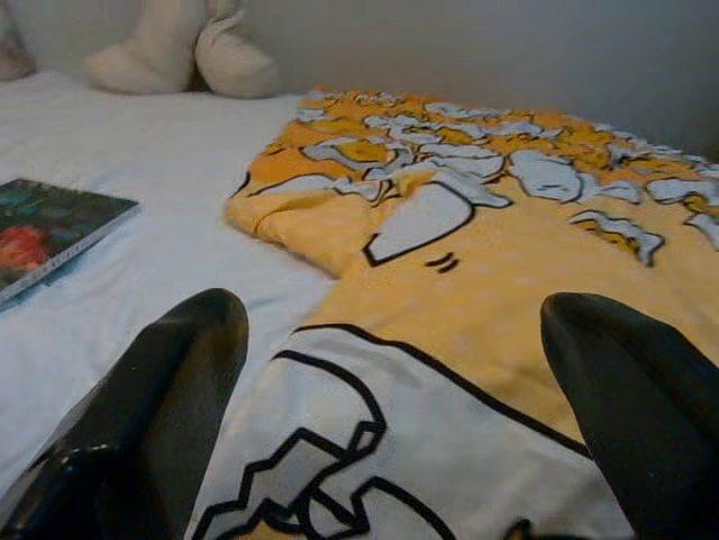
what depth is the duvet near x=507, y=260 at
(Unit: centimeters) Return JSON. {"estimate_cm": 32.9}
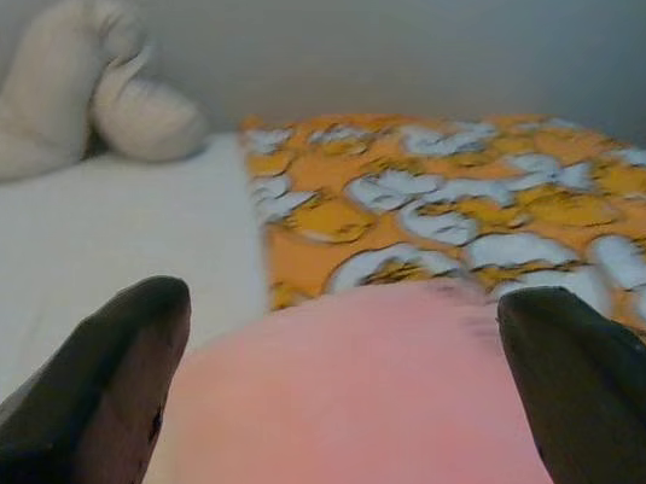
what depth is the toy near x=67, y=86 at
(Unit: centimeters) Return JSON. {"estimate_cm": 86.3}
